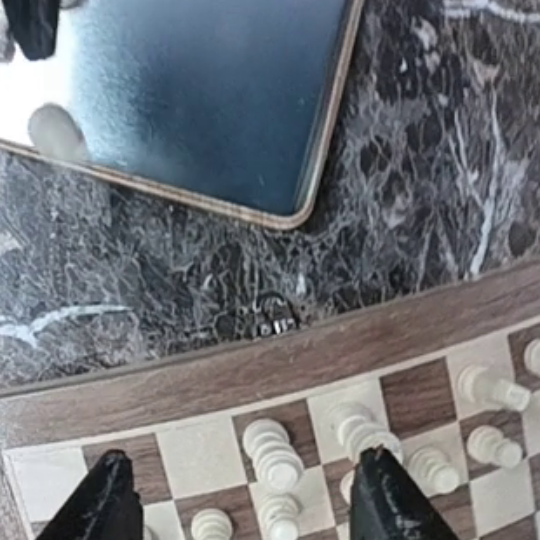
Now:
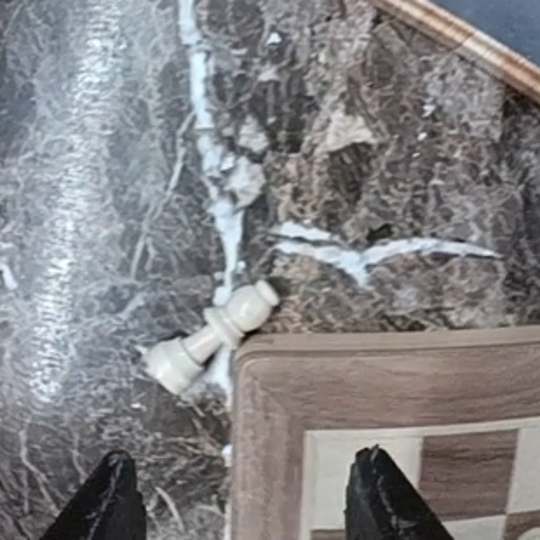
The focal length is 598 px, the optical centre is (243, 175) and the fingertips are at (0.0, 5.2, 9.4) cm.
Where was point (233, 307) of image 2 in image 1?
out of view
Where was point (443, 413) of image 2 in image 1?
[87, 427]
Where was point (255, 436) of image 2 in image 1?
out of view
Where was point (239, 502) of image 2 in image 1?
out of view
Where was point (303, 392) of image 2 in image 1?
out of view
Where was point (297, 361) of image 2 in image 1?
out of view
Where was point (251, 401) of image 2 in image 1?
out of view
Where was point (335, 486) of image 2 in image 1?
[33, 489]
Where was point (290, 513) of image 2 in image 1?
[11, 512]
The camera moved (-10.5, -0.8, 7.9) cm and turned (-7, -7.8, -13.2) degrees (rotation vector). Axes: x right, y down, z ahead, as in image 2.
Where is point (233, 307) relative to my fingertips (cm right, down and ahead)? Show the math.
Match in image 1: out of view, so can't triangulate
Depth ≈ 18.1 cm
Right of the camera = (x - centre x) · depth / focal length = (233 - 243) · 18.1 / 598 = -0.3 cm
Down from the camera = (y - centre y) · depth / focal length = (307 - 175) · 18.1 / 598 = 4.0 cm
From the fingertips = (right, down, depth) - fingertips = (-0.3, 4.0, 18.1) - (0.0, 5.2, 9.4) = (-0.3, -1.2, 8.7) cm
If I closed now, would that point be between the fingertips? no
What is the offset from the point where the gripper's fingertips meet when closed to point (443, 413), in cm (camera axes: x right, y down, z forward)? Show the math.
Match in image 1: (87, 427)
Lens distortion: too large to triangulate
Depth ≈ 15.4 cm
Right of the camera ≈ 5.7 cm
Down from the camera ≈ 6.7 cm
From the fingertips = (right, down, depth) - fingertips = (5.7, 6.7, 15.4) - (0.0, 5.2, 9.4) = (5.7, 1.5, 6.0) cm
If I closed now, would that point be between the fingertips? no
